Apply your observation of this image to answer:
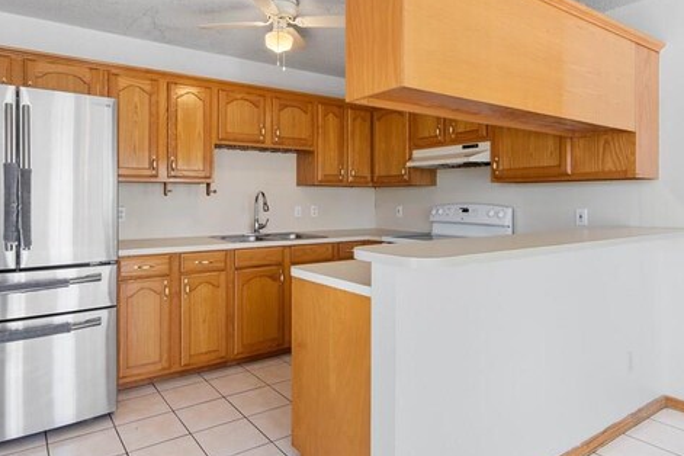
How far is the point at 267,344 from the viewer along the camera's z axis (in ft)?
11.5

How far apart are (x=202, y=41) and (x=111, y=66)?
776 mm

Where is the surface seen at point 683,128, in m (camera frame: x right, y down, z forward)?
(1.96, -0.58, 2.69)

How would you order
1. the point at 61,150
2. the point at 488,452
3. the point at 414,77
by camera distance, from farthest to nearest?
the point at 61,150, the point at 488,452, the point at 414,77

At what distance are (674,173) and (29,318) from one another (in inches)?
142

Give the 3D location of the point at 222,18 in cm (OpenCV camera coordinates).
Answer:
(-81, -142, 299)

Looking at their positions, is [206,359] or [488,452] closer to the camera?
[488,452]

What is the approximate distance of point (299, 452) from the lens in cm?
214

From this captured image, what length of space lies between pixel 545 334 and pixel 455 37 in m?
1.31

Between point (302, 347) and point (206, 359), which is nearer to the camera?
point (302, 347)

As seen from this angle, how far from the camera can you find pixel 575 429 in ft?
7.36

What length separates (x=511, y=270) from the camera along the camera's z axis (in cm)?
188

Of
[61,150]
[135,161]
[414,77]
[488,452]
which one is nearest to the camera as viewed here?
[414,77]

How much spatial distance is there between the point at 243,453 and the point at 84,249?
51.8 inches

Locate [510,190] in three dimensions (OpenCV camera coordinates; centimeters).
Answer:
(128, -29, 356)

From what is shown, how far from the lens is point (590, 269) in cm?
226

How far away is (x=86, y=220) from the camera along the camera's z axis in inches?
93.7

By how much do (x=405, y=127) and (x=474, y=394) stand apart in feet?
8.88

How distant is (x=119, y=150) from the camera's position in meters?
2.96

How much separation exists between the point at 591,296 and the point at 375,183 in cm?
237

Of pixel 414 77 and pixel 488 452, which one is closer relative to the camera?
pixel 414 77

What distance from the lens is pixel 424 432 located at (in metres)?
1.63

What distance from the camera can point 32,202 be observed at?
2213mm
